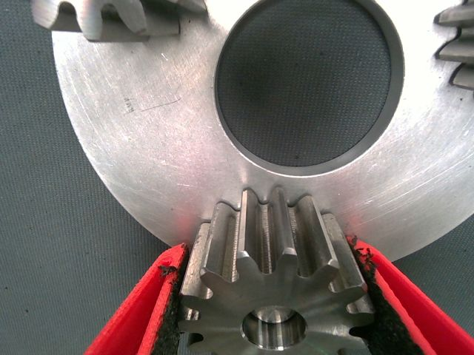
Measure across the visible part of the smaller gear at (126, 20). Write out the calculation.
True size ~ 2.8 cm
Opposite edges: (35, 20), (178, 20)
Size in the image = 178 - 35 = 143 px
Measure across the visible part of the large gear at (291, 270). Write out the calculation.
True size ~ 4.5 cm
Opposite edges: (186, 272), (359, 270)
Size in the image = sqrt((359 - 186)**2 + (272 - 270)**2) = 173 px
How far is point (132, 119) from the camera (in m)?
0.082
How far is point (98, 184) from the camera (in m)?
0.101
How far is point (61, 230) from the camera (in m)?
0.110
